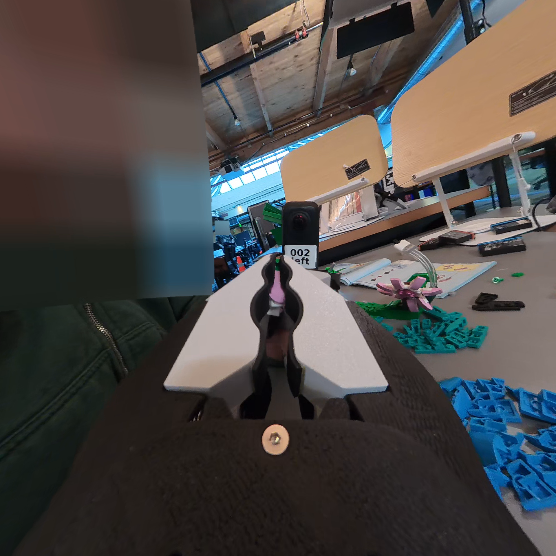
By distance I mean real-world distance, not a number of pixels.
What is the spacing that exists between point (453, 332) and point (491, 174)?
3.618 metres

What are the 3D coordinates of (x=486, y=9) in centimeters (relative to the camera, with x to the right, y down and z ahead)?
(279.1, -359.8, 312.5)

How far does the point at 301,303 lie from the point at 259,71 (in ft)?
16.720

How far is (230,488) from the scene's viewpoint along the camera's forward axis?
43mm

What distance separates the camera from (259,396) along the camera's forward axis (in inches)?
9.52

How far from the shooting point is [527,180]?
4043 millimetres

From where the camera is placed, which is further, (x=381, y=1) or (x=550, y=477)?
(x=381, y=1)

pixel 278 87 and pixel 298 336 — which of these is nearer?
pixel 298 336

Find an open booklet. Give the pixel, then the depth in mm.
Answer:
(391, 270), 461 mm

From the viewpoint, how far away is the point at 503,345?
0.200 metres

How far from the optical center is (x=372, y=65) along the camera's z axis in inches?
187.92

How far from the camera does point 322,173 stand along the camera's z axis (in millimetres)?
787

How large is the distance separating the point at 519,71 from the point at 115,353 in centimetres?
74.1

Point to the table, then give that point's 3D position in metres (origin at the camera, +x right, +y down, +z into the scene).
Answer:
[511, 346], at (0.197, 0.057, 0.196)

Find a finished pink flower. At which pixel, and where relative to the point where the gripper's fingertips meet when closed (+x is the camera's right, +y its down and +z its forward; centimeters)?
(406, 292), offset (13.8, 2.9, 9.8)

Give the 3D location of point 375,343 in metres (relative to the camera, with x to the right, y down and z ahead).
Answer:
(0.032, 0.022, 0.077)

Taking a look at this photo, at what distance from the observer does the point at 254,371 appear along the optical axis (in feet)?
0.230

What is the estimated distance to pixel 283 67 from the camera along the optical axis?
12.990ft

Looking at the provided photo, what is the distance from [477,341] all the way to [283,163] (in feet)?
2.694

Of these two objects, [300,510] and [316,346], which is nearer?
[300,510]
